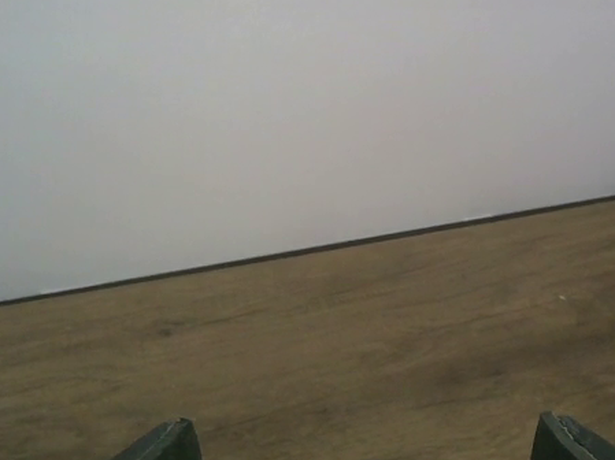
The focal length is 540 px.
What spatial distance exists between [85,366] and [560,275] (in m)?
0.523

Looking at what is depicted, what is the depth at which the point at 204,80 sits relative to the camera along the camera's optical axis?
568mm

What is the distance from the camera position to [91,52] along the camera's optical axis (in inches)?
20.85

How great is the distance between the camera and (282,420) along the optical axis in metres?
0.457

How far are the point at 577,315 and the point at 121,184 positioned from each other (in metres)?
0.514

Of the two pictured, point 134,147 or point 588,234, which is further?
point 588,234

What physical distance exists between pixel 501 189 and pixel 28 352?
2.003 ft

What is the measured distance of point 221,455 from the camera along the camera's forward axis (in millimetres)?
432

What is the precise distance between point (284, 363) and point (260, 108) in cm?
27.4

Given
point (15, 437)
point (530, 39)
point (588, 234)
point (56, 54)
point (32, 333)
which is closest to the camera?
point (15, 437)

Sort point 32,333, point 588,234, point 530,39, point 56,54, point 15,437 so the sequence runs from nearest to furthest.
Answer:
point 15,437, point 56,54, point 32,333, point 530,39, point 588,234

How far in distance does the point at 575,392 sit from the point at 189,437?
47.1 centimetres

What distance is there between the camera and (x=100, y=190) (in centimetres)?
60.2

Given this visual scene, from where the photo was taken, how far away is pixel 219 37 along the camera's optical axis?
0.550 m

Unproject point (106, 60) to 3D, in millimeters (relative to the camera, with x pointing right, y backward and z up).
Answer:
(-189, -536, 160)

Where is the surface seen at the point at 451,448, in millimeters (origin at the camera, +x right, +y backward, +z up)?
(118, -423, -180)

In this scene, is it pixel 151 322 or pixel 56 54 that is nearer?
pixel 56 54

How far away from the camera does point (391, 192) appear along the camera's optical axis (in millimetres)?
698

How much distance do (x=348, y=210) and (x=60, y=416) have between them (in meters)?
0.393

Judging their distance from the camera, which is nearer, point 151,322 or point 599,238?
point 151,322

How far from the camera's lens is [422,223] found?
74.1 centimetres

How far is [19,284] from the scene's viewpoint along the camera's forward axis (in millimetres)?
636

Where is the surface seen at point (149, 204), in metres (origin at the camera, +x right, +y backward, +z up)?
(-0.175, -0.625, 0.028)
